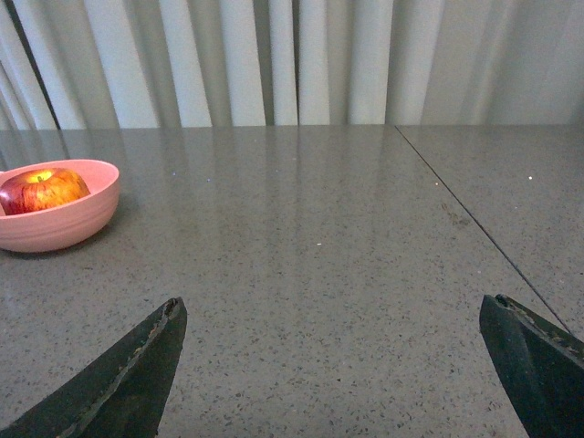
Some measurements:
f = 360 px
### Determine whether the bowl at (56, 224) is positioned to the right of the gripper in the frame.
Nope

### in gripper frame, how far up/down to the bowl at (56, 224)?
8.2 cm down

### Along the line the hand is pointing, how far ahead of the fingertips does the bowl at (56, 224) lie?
18.4 cm

